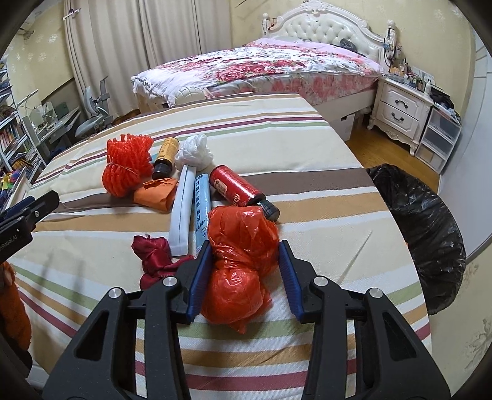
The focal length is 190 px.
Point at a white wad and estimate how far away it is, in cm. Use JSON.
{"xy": [193, 152], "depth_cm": 17.9}
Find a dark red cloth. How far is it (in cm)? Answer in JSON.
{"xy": [153, 256], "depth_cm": 11.6}
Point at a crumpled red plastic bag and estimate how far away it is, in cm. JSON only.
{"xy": [243, 262], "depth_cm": 10.2}
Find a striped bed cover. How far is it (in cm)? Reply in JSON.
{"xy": [308, 147], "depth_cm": 21.6}
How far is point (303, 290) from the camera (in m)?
0.073
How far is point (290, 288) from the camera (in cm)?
8.1
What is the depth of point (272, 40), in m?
1.696
